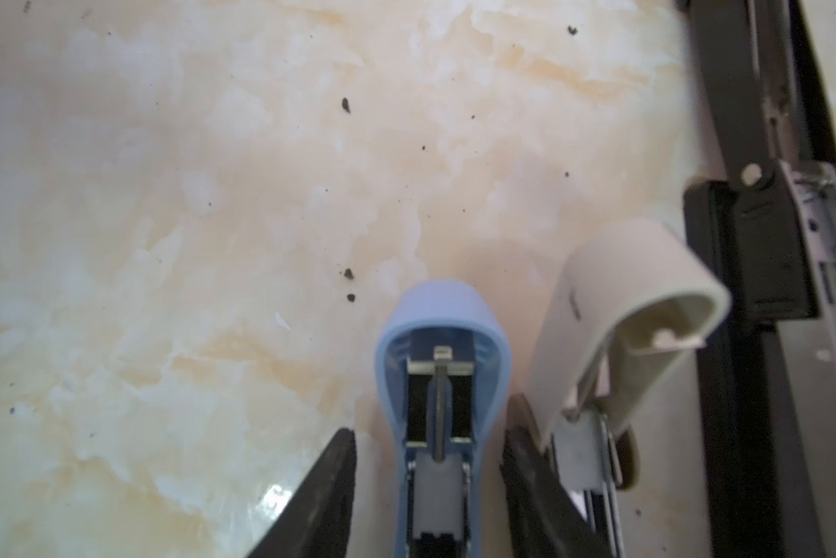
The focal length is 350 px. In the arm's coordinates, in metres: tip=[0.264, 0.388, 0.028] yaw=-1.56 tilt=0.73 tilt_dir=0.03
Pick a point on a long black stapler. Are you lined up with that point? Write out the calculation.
Long black stapler: at (770, 209)
Going straight down, the gripper lands at: (423, 447)
Error right in the picture ≈ 0.104 m
Error up in the picture ≈ 0.061 m
Picture right, in the arm's axes = (cos(yaw), sin(yaw)) = (cos(-1.56), sin(-1.56)) = (0.011, -1.000)
Picture up, in the arm's axes = (-sin(yaw), cos(yaw)) = (1.000, 0.011)
Move = error right * picture right + error up * picture up = 0.104 * (0.011, -1.000) + 0.061 * (1.000, 0.011) = (0.062, -0.103) m
Target = tip + move = (0.264, 0.388) + (0.062, -0.103) = (0.326, 0.285) m
Length of the move = sqrt(0.062^2 + (-0.103)^2) = 0.120 m
Lined up (within 0.02 m)? 0.120 >= 0.02, so no
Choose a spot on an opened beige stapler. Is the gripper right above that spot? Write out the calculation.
Opened beige stapler: at (626, 283)
Going straight down, the gripper lands at: (423, 447)
Error right in the picture ≈ 0.033 m
Error up in the picture ≈ 0.034 m
Picture right, in the arm's axes = (cos(yaw), sin(yaw)) = (cos(-1.56), sin(-1.56)) = (0.011, -1.000)
Picture up, in the arm's axes = (-sin(yaw), cos(yaw)) = (1.000, 0.011)
Move = error right * picture right + error up * picture up = 0.033 * (0.011, -1.000) + 0.034 * (1.000, 0.011) = (0.034, -0.033) m
Target = tip + move = (0.264, 0.388) + (0.034, -0.033) = (0.298, 0.355) m
Length of the move = sqrt(0.034^2 + (-0.033)^2) = 0.047 m
Lined up (within 0.02 m)? 0.047 >= 0.02, so no
